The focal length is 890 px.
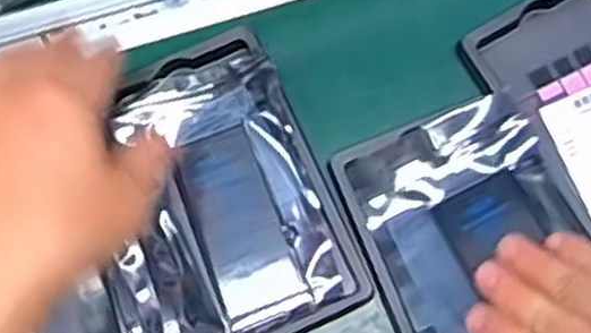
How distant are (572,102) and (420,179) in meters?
0.094

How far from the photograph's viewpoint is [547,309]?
38.3 cm

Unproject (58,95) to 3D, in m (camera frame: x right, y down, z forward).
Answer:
(-0.093, -0.028, 0.359)

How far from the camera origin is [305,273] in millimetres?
453

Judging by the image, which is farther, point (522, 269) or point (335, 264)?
point (335, 264)

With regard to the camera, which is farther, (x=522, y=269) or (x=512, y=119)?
(x=512, y=119)

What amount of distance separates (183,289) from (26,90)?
0.136m

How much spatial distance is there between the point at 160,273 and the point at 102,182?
0.333 ft

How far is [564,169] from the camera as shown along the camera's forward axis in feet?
1.486

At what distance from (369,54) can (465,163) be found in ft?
0.284

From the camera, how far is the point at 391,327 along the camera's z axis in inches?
17.51

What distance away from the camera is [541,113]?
46.9 cm

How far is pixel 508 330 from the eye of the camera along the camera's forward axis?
1.274 ft

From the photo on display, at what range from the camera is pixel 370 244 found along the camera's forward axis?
1.476 feet

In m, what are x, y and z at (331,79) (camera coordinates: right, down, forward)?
(0.020, -0.047, 0.485)

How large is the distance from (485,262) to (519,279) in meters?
0.021

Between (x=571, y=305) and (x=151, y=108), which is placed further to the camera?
(x=151, y=108)

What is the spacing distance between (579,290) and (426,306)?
8.8 centimetres

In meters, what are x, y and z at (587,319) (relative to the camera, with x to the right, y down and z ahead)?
(0.123, 0.065, 0.368)

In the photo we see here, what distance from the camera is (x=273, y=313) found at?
45.0 cm

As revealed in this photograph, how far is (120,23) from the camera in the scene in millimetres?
508
